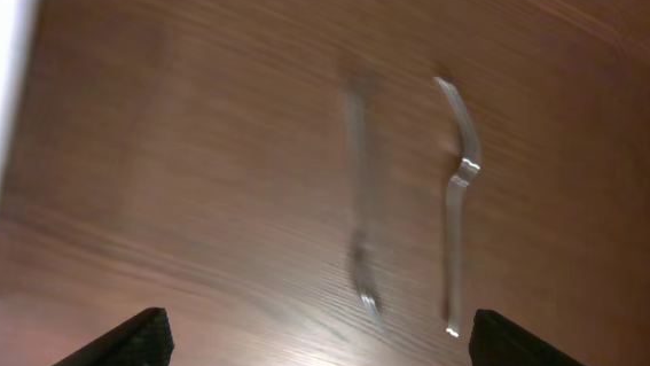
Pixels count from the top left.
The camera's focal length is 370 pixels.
**Question:** What's the distance from my viewpoint to point <560, 125>?
**Answer:** Close to 0.276 m.

**Question:** Find the distance between point <405, 300> and the camera.
**Answer:** 0.289 m from the camera.

**Question:** please estimate depth for point <299, 4>
**Answer:** I'd say 0.237 m.

**Question:** how much farther is point <218, 337> compared to point <115, 75>
**Answer:** That's about 0.044 m.

**Question:** Camera-to-point <298, 163> range?
**Answer:** It's about 0.257 m away.

**Question:** Along the viewing direction, how far away is point <259, 293>?
**Answer:** Estimated at 0.272 m.

**Question:** Could you work out the distance between point <299, 4> and point <298, 163>?
**Answer:** I get 0.102 m.

